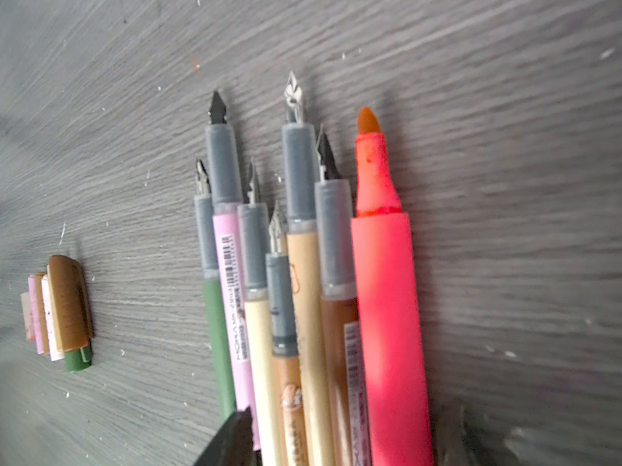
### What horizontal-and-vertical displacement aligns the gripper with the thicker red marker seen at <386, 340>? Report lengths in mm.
right by 10 and up by 21

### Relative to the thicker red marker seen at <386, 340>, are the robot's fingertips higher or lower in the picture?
lower

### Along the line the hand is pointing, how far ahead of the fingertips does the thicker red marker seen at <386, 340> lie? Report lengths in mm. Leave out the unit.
7

